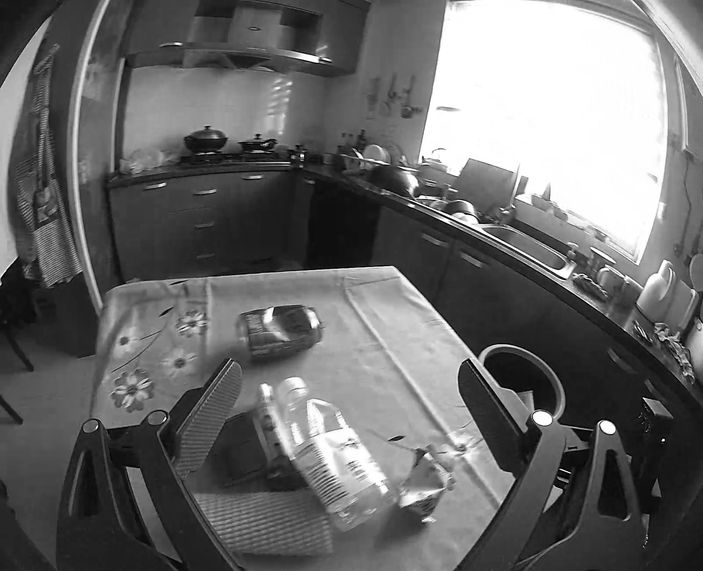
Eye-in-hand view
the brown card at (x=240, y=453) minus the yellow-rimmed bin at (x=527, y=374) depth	-301 mm
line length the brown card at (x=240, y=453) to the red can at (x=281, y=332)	167 mm
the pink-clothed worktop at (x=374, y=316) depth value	482 mm
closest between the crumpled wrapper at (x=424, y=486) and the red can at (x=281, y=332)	the crumpled wrapper
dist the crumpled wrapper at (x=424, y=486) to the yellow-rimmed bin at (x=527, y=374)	472 mm
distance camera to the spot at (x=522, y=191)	1103 mm
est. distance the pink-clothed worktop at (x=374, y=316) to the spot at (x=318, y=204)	1225 mm
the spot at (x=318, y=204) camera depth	1554 mm
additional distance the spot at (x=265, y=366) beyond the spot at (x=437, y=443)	68 mm
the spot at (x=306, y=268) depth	1828 mm
